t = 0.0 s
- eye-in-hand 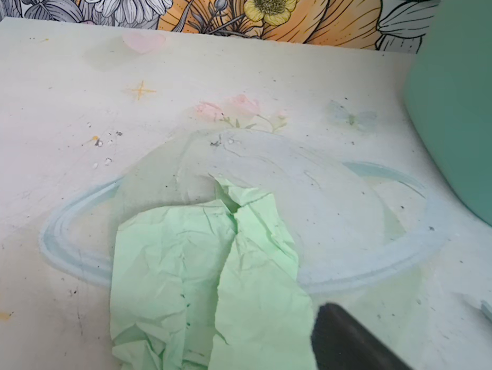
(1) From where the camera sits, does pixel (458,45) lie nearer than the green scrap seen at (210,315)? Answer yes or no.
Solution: no
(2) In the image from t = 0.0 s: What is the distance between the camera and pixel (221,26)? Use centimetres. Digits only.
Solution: 43.4
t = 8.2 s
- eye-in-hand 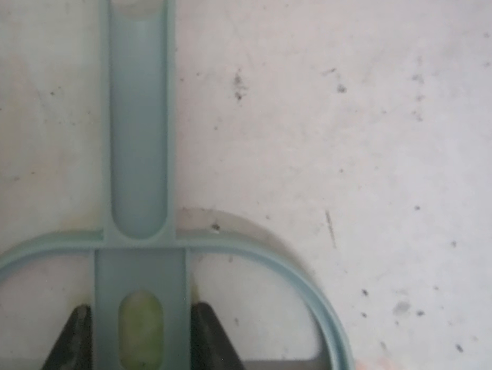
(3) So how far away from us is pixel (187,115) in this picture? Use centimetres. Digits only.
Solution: 9.4
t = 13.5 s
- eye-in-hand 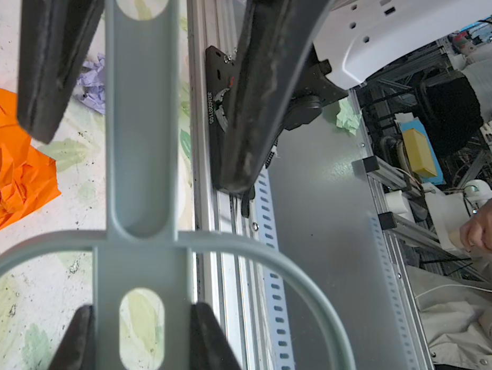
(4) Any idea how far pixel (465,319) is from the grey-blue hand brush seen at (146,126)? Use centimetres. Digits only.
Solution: 100.2
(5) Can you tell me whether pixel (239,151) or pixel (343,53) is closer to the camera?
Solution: pixel (239,151)
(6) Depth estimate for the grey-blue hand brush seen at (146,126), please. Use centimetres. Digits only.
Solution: 8.5
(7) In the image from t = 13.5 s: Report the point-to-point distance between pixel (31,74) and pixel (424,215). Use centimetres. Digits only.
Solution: 106.2
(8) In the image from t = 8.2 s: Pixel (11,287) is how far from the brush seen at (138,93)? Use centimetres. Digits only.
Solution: 6.0
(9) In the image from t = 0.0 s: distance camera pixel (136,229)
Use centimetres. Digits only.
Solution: 22.3
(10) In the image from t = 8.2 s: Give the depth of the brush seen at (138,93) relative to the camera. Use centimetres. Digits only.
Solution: 8.6
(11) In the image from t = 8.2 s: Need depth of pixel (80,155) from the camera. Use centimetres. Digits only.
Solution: 8.8
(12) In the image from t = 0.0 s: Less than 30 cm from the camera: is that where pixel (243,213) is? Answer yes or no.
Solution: yes
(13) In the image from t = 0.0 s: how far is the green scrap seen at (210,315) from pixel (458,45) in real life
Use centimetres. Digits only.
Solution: 24.6
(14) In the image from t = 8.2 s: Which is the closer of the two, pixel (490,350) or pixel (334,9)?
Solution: pixel (334,9)
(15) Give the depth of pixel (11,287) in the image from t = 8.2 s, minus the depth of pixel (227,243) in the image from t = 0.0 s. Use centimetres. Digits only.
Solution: -14.0
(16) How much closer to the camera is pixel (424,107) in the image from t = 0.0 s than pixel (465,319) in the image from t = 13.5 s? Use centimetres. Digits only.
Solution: 60.2
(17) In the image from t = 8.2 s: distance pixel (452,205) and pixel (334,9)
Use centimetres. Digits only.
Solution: 5.8
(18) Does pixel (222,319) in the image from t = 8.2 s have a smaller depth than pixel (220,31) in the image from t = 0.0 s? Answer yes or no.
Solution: yes
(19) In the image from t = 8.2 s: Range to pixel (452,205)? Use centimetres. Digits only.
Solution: 11.7
